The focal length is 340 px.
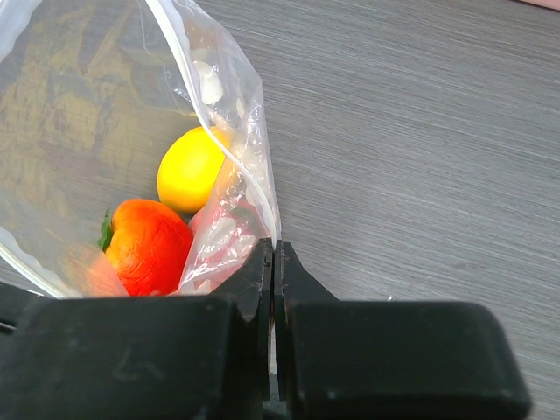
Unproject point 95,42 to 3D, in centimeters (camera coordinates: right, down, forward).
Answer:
(-20.5, -18.5, 37.4)

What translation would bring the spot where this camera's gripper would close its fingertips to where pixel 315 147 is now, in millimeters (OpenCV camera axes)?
(38, -82, 204)

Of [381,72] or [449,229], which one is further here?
[381,72]

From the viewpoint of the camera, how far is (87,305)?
1.38 inches

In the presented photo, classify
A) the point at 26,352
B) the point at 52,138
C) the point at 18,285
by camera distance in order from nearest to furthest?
the point at 26,352
the point at 18,285
the point at 52,138

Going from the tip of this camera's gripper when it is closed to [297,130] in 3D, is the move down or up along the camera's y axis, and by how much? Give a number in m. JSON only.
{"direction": "up", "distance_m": 0.100}

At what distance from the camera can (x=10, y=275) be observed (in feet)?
1.076

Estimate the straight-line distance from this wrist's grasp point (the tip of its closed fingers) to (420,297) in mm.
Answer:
233

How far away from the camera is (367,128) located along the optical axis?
14.10 inches

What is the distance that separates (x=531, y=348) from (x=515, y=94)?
0.853 ft

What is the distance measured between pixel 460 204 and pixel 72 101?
0.420 m

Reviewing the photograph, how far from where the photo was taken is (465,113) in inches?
14.26

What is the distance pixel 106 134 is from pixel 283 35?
8.63 inches

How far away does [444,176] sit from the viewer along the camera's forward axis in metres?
0.349

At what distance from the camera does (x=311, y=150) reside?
0.353m

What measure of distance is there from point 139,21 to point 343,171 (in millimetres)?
279

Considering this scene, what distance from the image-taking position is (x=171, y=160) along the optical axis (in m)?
0.287

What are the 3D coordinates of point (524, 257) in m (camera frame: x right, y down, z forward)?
(0.240, 0.047, 0.335)

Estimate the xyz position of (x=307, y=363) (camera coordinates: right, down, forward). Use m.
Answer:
(0.002, 0.014, 0.032)

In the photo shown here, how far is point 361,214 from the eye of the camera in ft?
1.119

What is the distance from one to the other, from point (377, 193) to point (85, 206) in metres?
0.292

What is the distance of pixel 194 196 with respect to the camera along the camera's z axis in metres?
0.288

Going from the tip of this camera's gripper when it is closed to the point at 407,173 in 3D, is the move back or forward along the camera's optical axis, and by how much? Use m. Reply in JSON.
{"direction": "forward", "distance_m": 0.200}

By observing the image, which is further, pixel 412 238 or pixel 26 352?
pixel 412 238

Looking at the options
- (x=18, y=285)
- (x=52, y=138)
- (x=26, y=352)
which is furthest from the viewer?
(x=52, y=138)

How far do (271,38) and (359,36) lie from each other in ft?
0.319

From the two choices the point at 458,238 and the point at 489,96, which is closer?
the point at 458,238
